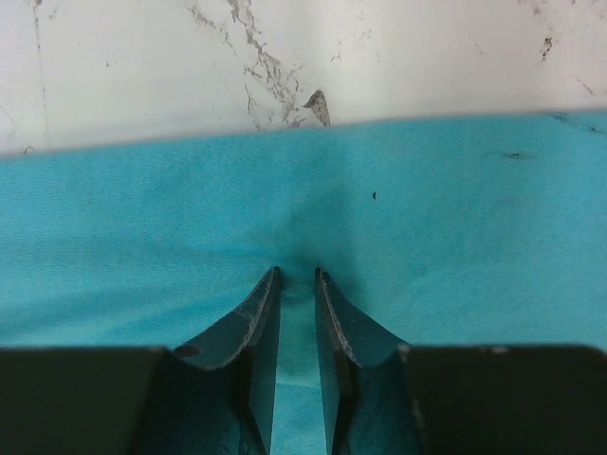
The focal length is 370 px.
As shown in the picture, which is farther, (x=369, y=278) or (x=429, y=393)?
(x=369, y=278)

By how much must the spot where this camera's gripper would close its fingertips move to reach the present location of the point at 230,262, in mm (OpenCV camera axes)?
(-27, -7, 3)

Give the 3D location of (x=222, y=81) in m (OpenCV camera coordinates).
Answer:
(-0.032, -0.059, 0.149)

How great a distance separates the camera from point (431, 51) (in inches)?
5.78

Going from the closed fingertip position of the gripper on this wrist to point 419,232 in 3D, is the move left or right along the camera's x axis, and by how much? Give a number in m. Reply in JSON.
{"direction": "right", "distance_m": 0.050}

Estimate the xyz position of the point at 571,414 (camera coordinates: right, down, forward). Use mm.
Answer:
(22, 15, 30)

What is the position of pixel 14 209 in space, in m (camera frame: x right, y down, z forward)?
(-0.118, -0.008, 0.151)

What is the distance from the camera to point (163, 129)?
0.493 ft

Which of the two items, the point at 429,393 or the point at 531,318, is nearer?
the point at 429,393

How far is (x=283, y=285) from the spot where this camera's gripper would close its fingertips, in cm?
0.8

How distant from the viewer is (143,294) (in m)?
0.154

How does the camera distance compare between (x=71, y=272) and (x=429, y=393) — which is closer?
(x=429, y=393)

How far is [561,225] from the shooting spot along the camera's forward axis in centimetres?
14.9

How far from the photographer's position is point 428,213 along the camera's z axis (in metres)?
0.149

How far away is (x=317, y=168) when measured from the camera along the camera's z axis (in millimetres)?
148

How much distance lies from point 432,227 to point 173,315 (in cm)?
11.3

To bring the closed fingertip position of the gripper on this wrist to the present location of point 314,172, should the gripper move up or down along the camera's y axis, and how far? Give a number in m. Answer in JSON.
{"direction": "up", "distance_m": 0.043}

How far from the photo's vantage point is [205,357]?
0.070 meters

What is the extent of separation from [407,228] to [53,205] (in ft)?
0.476

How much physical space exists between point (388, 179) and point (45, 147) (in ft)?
0.463

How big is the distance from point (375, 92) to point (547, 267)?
10.1 centimetres

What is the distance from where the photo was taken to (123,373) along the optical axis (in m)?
0.033

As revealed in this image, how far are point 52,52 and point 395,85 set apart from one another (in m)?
0.139

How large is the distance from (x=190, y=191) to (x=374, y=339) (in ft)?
0.326

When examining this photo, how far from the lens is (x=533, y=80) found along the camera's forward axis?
0.147m
